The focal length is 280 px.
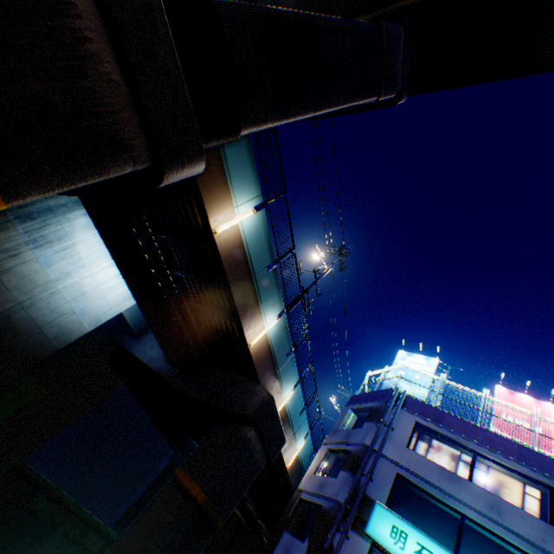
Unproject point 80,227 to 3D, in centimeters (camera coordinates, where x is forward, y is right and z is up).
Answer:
(1351, -960, 243)

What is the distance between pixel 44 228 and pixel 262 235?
1009cm

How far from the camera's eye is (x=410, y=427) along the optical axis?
1487 centimetres

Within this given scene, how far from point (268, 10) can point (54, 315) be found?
50.0 feet

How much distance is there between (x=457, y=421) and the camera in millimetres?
14750

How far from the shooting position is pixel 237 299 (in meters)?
10.4

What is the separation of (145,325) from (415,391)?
58.2 feet

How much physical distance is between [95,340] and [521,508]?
2291cm

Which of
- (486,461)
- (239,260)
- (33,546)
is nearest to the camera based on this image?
(239,260)

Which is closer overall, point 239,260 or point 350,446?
point 239,260

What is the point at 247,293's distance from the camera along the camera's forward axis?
10750mm

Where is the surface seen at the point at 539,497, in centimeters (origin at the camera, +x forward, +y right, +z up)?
(1210, 1148, -962)

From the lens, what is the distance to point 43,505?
16.8 metres

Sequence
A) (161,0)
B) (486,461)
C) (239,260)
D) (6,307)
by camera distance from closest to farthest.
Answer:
(161,0), (239,260), (6,307), (486,461)

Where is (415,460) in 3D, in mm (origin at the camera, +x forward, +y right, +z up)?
(13547, 6752, -8954)

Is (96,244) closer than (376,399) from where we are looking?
Yes

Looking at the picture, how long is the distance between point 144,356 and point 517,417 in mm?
21648

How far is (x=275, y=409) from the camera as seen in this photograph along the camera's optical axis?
12.7 m

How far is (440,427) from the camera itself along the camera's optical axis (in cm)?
1462

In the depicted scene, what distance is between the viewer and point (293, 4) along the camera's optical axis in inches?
682

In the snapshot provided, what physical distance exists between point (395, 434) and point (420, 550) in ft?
15.0

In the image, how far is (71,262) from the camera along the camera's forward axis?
13.5 m

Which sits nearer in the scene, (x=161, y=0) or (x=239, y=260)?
(x=161, y=0)
